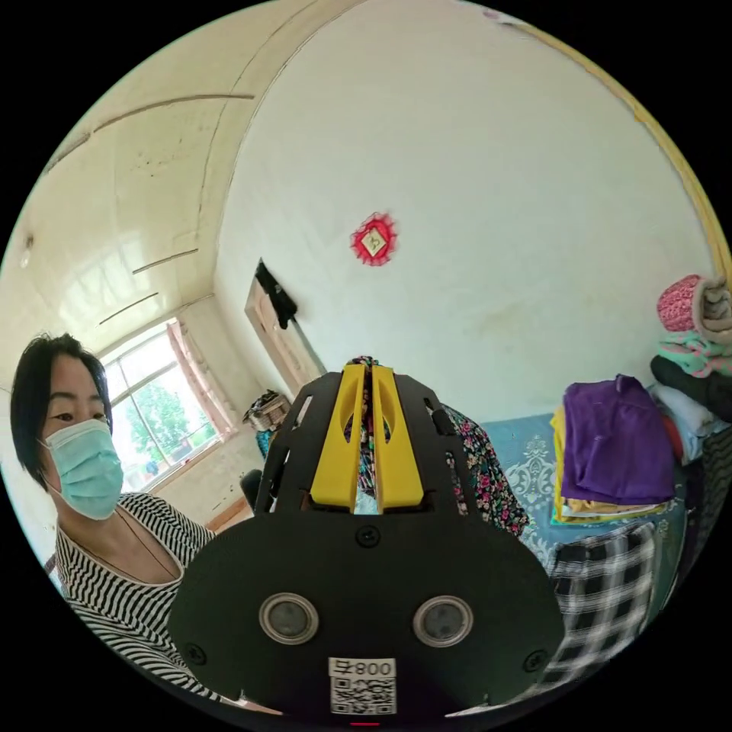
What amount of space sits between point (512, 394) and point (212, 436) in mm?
4140

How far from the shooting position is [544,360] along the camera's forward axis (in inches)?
28.65

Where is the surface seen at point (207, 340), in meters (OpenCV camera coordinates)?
(-2.768, -0.563, 3.042)

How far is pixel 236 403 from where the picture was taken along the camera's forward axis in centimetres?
319.7

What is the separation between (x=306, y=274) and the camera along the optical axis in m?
1.379

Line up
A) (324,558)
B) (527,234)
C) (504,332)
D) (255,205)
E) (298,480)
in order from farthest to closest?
(255,205)
(504,332)
(527,234)
(298,480)
(324,558)

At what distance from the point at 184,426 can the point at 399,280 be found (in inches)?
158.09

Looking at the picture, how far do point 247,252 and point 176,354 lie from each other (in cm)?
248.9

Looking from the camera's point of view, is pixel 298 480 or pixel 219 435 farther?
pixel 219 435

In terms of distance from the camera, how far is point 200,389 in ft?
9.620

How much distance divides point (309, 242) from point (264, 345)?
1712mm

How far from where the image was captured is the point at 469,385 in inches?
40.70

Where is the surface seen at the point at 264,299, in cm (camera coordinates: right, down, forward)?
(-108.6, -77.8, 202.4)

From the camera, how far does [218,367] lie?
10.216 feet

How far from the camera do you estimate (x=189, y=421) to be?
2867 millimetres

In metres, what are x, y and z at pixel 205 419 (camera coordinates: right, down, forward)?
(-2.809, 0.800, 3.017)

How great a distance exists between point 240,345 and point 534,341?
3804mm

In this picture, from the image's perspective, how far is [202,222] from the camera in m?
1.590

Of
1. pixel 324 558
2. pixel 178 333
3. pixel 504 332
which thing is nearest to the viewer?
pixel 324 558

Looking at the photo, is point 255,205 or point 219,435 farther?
point 219,435

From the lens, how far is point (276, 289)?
1660 mm

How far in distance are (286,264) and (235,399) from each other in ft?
8.878

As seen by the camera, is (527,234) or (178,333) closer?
(527,234)
